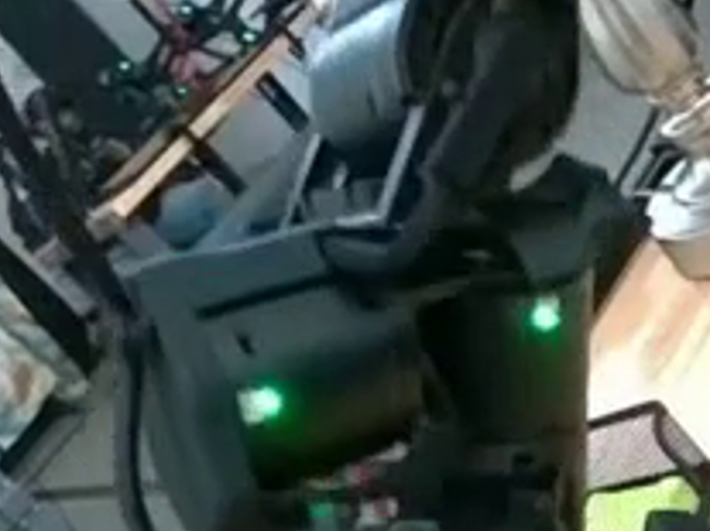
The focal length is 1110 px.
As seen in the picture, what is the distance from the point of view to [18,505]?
9.395 feet

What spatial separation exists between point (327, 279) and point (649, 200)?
1.648 feet

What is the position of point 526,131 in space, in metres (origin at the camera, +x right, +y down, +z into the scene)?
(0.045, -0.034, 0.288)

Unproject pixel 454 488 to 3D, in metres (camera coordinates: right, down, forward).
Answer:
(0.029, 0.065, 0.316)

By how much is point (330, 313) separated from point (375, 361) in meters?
0.017

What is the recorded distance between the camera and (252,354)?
0.274m

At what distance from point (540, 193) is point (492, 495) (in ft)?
0.286

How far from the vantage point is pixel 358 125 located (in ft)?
1.010

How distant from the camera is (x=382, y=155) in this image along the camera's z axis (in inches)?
11.99

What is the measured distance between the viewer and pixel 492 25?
28.4cm

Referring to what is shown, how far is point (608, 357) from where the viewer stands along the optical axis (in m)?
0.667

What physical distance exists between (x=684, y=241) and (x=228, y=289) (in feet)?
1.436

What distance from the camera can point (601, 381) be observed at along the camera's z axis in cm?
64.8

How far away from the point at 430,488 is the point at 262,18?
3.854 metres

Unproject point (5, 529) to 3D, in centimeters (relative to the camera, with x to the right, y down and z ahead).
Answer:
(-87.2, 66.7, 281.0)

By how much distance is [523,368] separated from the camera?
0.303m

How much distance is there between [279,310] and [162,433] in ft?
0.147

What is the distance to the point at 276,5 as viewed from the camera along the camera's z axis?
405.0 centimetres
